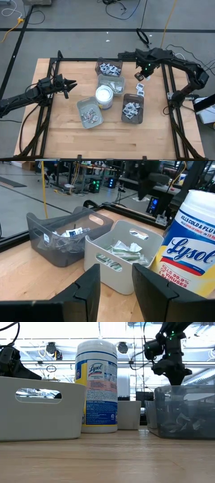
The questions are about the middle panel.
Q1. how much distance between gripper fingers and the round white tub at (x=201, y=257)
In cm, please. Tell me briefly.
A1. 15.6 centimeters.

